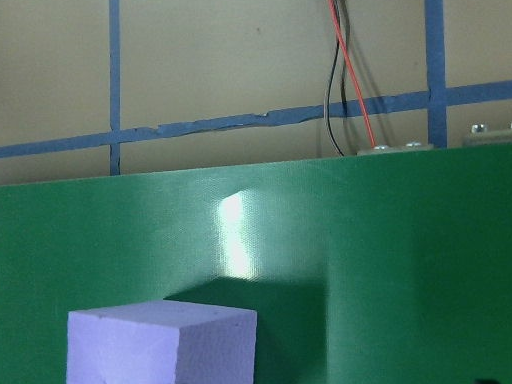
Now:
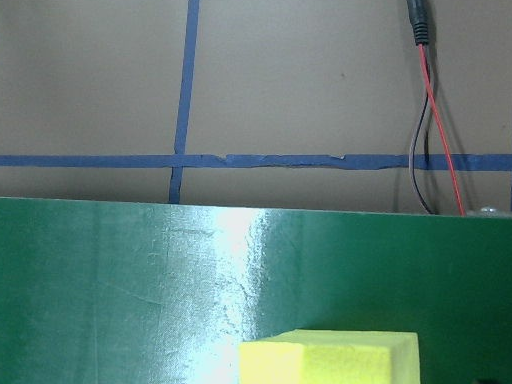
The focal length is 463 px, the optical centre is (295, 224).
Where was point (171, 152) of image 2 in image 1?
[108, 129]
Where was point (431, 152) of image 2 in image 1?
[348, 99]
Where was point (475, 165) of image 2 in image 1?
[391, 106]
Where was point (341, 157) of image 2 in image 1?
[264, 114]
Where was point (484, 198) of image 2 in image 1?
[401, 139]
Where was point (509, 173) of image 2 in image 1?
[425, 110]
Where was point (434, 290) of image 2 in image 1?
[332, 235]
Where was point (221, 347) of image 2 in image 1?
hidden
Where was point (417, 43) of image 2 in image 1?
out of view
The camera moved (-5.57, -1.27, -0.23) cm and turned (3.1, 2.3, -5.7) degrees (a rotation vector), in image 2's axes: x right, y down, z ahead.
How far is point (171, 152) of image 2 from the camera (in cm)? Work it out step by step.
Match in image 1: (108, 129)
Lens distortion: small
Corrected for the turn = (108, 129) rotated by (-3.1, -2.3, 5.7) degrees = (97, 134)
Shift in x = 97 - 171 = -74 px
Pixels from centre = 97 - 295 = -198 px
Depth = (focal length × move right - pixels from centre × move ahead) / shift = (463 × (-5.57) - (-198) × (-0.23)) / (-74) = (-2578.91 - 45.54) / (-74) = -2624.45 / (-74) = 35.5 cm
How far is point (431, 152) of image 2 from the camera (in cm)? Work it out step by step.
Match in image 1: (348, 99)
Lens distortion: small
Corrected for the turn = (348, 99) rotated by (-3.1, -2.3, 5.7) degrees = (339, 131)
Shift in x = 339 - 431 = -92 px
Pixels from centre = 339 - 295 = 44 px
Depth = (focal length × move right - pixels from centre × move ahead) / shift = (463 × (-5.57) - 44 × (-0.23)) / (-92) = (-2578.91 - (-10.12)) / (-92) = -2568.79 / (-92) = 27.9 cm
